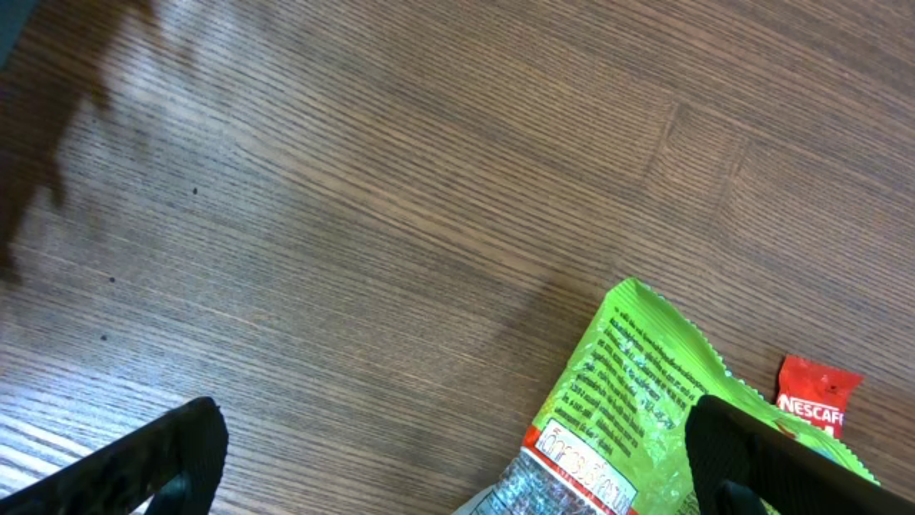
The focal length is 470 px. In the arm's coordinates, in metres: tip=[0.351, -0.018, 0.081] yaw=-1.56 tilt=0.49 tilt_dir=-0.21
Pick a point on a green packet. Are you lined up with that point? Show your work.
Green packet: at (605, 437)
Spot straight below the gripper: (430, 345)
Gap right in the picture ~ 0.063 m
Gap up in the picture ~ -0.029 m
Picture right, in the arm's axes = (cos(yaw), sin(yaw)) = (cos(-1.56), sin(-1.56)) = (0.011, -1.000)
Picture up, in the arm's axes = (-sin(yaw), cos(yaw)) = (1.000, 0.011)
Move = gap right * picture right + gap up * picture up = 0.063 * (0.011, -1.000) + (-0.029) * (1.000, 0.011) = (-0.028, -0.063) m
Target = tip + move = (0.351, -0.018) + (-0.028, -0.063) = (0.323, -0.081) m
Length of the move = sqrt((-0.028)**2 + (-0.063)**2) = 0.069 m
Lined up (within 0.02 m)? 0.069 >= 0.02, so no
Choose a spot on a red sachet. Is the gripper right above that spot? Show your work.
Red sachet: at (815, 385)
Spot straight below the gripper: (430, 345)
Gap right in the picture ~ 0.172 m
Gap up in the picture ~ -0.019 m
Picture right, in the arm's axes = (cos(yaw), sin(yaw)) = (cos(-1.56), sin(-1.56)) = (0.011, -1.000)
Picture up, in the arm's axes = (-sin(yaw), cos(yaw)) = (1.000, 0.011)
Move = gap right * picture right + gap up * picture up = 0.172 * (0.011, -1.000) + (-0.019) * (1.000, 0.011) = (-0.017, -0.172) m
Target = tip + move = (0.351, -0.018) + (-0.017, -0.172) = (0.334, -0.190) m
Length of the move = sqrt((-0.017)**2 + (-0.172)**2) = 0.173 m
Lined up (within 0.02 m)? 0.173 >= 0.02, so no
